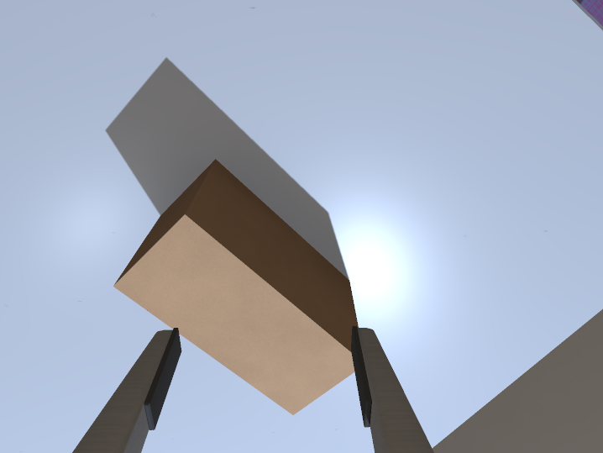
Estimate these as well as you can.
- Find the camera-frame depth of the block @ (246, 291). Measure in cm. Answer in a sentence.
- Looking through the camera, the block @ (246, 291) is about 21.4cm away.
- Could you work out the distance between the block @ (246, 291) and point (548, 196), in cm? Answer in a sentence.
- The estimated distance from point (548, 196) to the block @ (246, 291) is 20.2cm.
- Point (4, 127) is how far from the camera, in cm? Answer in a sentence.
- The depth of point (4, 127) is 26.0cm.
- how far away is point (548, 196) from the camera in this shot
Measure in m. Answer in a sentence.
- Point (548, 196) lies at roughly 0.281m from the camera.
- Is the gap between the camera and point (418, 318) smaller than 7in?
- no
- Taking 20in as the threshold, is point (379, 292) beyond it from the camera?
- no
